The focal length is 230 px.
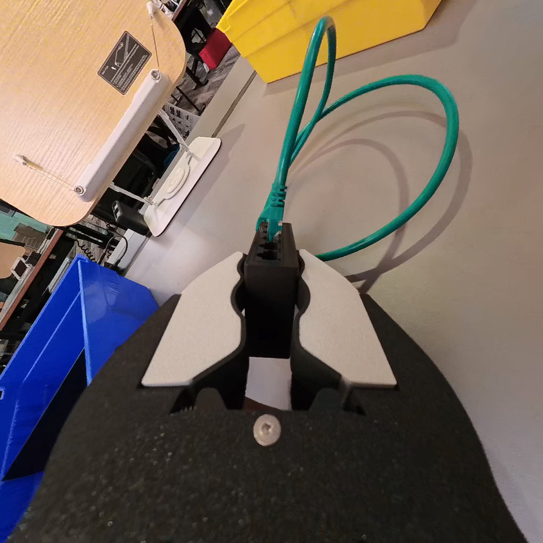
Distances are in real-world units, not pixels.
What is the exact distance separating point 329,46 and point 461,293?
0.176 metres

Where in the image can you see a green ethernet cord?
(430,191)

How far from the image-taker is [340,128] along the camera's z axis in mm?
242

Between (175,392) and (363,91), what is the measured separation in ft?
0.866

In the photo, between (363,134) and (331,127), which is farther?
(331,127)

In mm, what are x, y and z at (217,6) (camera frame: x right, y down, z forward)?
(-774, -3779, 3254)

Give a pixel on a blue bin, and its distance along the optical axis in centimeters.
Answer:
(73, 338), 33.9 centimeters

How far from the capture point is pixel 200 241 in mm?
332

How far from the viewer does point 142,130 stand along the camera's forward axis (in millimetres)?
338

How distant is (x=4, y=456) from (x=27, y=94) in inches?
17.35

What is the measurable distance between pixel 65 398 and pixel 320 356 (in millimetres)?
299

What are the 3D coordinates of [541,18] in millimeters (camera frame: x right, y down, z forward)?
(187, -175, 157)

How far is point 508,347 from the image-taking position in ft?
0.355

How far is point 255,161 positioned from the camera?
0.324 metres

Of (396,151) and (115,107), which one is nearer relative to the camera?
(396,151)

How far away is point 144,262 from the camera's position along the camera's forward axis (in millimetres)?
436

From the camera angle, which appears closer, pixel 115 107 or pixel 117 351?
pixel 117 351

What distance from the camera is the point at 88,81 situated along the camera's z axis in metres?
0.314

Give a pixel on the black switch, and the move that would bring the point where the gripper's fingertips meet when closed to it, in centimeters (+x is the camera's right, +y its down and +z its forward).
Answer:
(269, 293), offset (0.0, 2.0, -4.1)

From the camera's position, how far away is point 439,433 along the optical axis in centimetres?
5.2

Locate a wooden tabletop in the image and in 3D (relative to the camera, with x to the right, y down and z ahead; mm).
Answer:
(58, 103), at (-292, -231, 313)
